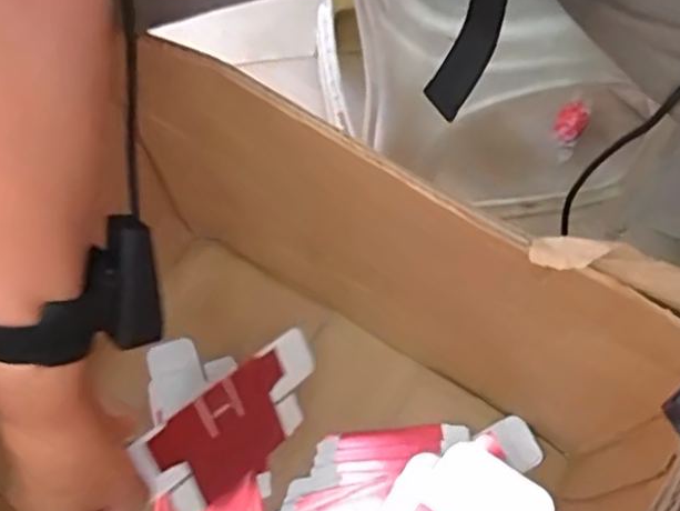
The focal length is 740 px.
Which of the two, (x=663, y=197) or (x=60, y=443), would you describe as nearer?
(x=60, y=443)

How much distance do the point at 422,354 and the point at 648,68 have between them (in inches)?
13.14

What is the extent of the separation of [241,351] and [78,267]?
32.2 centimetres

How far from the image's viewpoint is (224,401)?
535 mm

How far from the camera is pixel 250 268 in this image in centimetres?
69.0

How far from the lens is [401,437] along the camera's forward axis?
621mm

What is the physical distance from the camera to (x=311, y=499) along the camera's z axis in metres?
0.606

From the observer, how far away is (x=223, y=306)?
677 millimetres

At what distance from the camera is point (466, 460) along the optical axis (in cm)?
26.5

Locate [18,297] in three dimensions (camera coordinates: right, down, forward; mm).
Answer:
(-146, 19, 337)

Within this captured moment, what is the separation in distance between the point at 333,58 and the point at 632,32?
1.055ft

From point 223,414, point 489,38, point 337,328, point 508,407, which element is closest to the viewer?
point 489,38

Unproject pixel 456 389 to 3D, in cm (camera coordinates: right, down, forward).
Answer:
(10.3, 11.8, 64.1)

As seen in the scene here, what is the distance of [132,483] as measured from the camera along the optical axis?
443 millimetres

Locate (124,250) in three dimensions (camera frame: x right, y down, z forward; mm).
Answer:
(-114, -2, 393)

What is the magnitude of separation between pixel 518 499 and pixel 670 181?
14.36 inches

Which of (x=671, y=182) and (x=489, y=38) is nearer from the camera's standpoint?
(x=489, y=38)

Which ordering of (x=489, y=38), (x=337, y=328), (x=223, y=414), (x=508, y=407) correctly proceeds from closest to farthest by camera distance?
(x=489, y=38) < (x=223, y=414) < (x=508, y=407) < (x=337, y=328)

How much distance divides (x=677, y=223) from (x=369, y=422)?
11.63 inches

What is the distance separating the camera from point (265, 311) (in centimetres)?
68.0

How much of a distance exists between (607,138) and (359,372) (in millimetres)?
324

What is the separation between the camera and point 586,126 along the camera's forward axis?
28.52 inches
